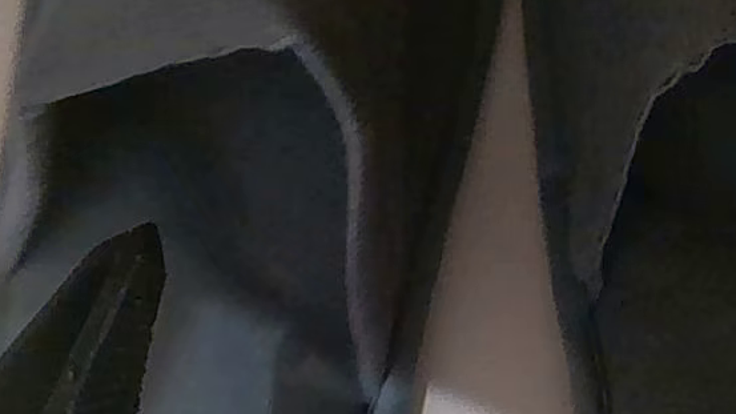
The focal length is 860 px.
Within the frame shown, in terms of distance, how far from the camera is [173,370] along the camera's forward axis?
0.154 m

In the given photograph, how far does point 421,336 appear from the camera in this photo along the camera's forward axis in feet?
0.555

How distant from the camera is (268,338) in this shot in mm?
160

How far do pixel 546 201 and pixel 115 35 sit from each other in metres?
0.089

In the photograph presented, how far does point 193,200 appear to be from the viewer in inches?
6.85

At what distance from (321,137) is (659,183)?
68mm

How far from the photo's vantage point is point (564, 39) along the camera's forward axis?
0.565 ft

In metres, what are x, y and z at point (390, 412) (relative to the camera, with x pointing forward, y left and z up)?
(0.164, -0.004, -0.040)

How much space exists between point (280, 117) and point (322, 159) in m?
0.013

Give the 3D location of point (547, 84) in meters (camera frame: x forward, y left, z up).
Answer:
(0.180, -0.037, 0.025)

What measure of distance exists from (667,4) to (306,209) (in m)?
0.078

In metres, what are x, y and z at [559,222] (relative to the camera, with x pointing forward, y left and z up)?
(0.173, -0.039, -0.003)

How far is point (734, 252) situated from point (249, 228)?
3.63 inches

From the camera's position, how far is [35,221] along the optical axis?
0.169 m

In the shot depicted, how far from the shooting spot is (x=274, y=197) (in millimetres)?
175

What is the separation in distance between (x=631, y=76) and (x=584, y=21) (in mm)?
27

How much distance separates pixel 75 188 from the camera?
6.76 inches

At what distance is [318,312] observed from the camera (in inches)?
6.52
